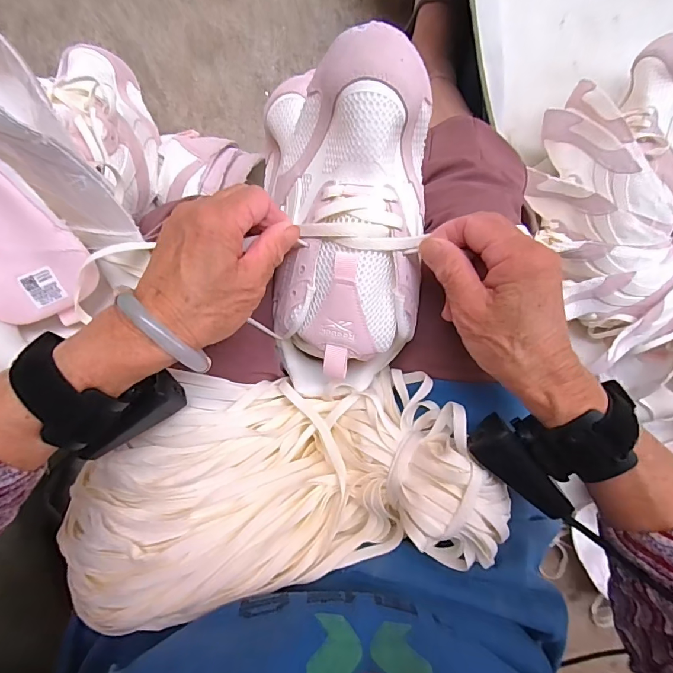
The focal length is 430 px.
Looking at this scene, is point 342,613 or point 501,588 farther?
point 501,588

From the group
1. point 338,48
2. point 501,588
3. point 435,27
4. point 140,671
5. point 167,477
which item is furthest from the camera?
point 435,27

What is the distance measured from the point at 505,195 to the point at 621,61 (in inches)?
21.26

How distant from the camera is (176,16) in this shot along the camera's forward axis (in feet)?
2.138

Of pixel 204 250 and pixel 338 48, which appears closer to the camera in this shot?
pixel 204 250

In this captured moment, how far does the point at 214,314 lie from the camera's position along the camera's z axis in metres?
0.235

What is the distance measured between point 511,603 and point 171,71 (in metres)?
0.797

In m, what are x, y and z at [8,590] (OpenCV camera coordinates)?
(-0.381, 0.296, 0.497)

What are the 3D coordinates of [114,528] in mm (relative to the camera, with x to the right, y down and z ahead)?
(-150, 129, 289)

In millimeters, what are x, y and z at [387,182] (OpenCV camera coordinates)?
(33, -100, 277)

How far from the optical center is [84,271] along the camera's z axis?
0.313 metres

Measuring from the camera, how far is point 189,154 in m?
0.491

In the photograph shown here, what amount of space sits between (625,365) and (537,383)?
1.817ft

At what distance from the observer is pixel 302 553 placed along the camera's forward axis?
0.970 feet

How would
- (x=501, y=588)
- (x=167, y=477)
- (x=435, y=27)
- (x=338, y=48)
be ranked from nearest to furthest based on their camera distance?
(x=338, y=48) < (x=167, y=477) < (x=501, y=588) < (x=435, y=27)

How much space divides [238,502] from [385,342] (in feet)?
0.492

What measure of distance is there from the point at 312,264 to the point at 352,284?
0.032 meters

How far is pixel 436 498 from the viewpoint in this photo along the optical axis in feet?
0.933

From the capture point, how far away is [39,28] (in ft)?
2.140

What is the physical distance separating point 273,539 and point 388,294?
0.184 metres

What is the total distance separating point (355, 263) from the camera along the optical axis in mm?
278

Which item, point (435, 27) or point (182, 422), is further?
point (435, 27)

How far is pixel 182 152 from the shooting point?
0.497 m
